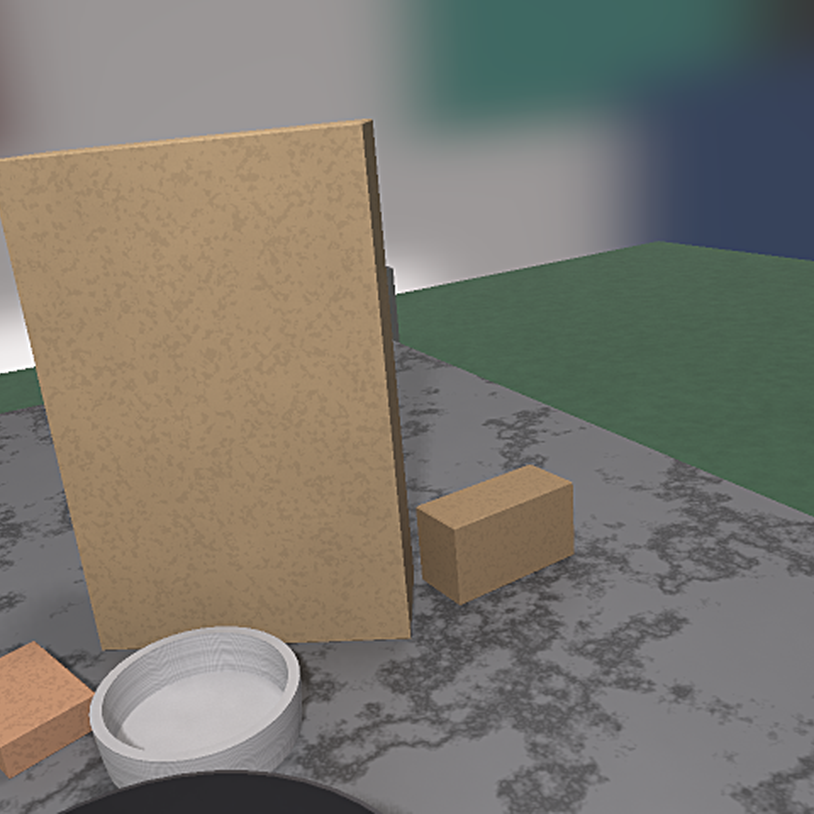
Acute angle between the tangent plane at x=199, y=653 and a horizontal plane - 86 deg
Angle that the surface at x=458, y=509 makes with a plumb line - 90 deg
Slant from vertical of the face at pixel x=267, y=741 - 3 deg
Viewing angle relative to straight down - 70 deg
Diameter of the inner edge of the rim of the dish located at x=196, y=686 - 3.0 in
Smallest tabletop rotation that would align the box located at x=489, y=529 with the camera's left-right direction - 34 deg
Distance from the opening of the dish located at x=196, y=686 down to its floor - 0.8 in
